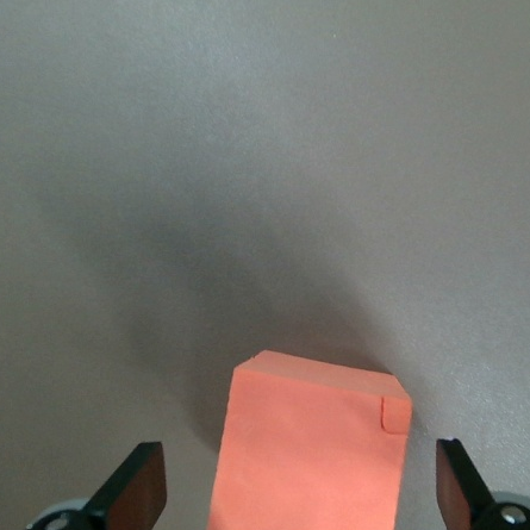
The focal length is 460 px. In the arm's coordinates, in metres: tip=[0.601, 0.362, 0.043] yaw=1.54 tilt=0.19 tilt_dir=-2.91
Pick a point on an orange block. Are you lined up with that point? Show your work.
Orange block: at (306, 490)
Going straight down, the gripper lands at: (301, 445)
Gap right in the picture ≈ 0.002 m
Gap up in the picture ≈ -0.012 m
Picture right, in the arm's axes = (cos(yaw), sin(yaw)) = (cos(1.54), sin(1.54)) = (0.031, 1.000)
Picture up, in the arm's axes = (-sin(yaw), cos(yaw)) = (-1.000, 0.031)
Move = gap right × picture right + gap up × picture up = 0.002 × (0.031, 1.000) + (-0.012) × (-1.000, 0.031) = (0.012, 0.002) m
Goal = tip + move = (0.601, 0.362) + (0.012, 0.002) = (0.613, 0.364) m
Length of the move = √(0.012² + 0.002²) = 0.012 m
Lined up (within 0.02 m)? 0.012 < 0.02, so yes
